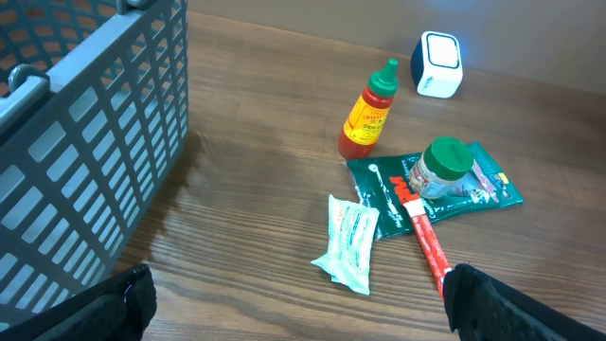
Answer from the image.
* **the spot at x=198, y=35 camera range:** 66 cm.
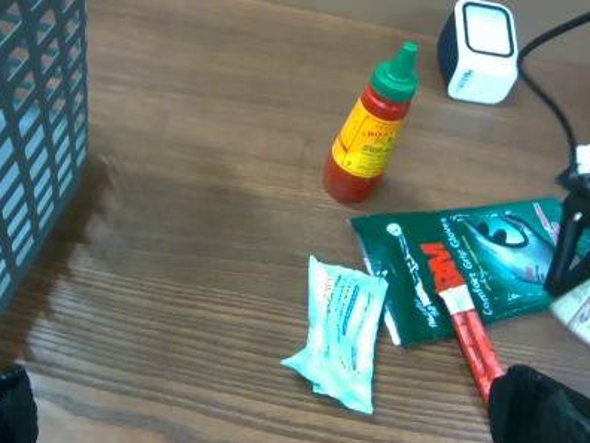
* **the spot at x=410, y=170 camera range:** 59 cm.
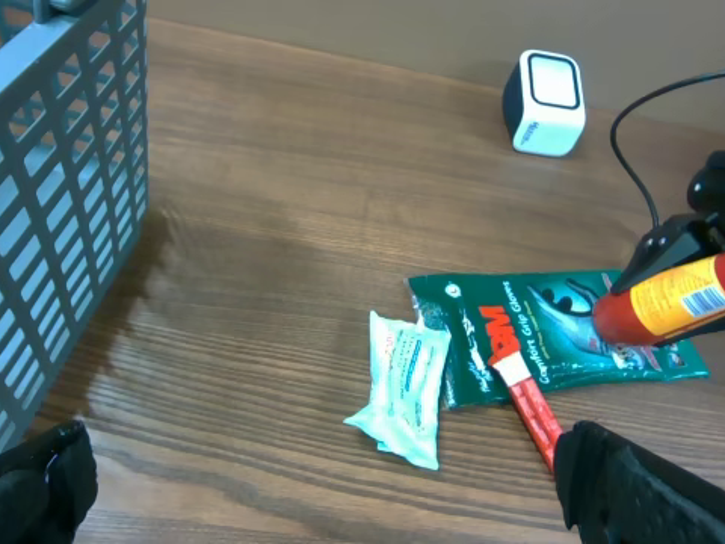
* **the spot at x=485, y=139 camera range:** 69 cm.
